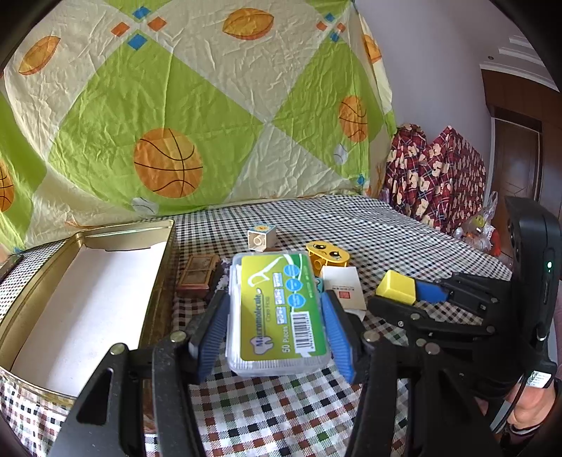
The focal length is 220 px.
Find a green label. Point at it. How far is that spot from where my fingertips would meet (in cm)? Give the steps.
Where the fingertips would meet: at (274, 296), depth ≈ 13.1 cm
Green label: at (280, 319), depth ≈ 10.6 cm
Ahead = object depth - fingertip depth = 10.6 - 13.1 = -2.5 cm
Right of the fingertips ≈ 0.3 cm
Down from the fingertips ≈ 0.6 cm
Straight-line distance = sqrt(ahead^2 + right^2 + down^2) = sqrt((-2.5)^2 + 0.3^2 + 0.6^2) = 2.6 cm
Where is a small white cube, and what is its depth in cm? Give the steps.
Location: (262, 237)
Edge pixels: (247, 237), (276, 237)
Size in the image = 276 - 247 = 29 px
Actual size ≈ 4.6 cm
Depth = focal length * actual size / size in the image = 220 * 4.6 / 29 = 34.9 cm
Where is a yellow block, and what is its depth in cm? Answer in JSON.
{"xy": [399, 288], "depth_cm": 15.2}
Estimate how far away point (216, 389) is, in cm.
12.7
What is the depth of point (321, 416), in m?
0.11
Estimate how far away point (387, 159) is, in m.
0.74
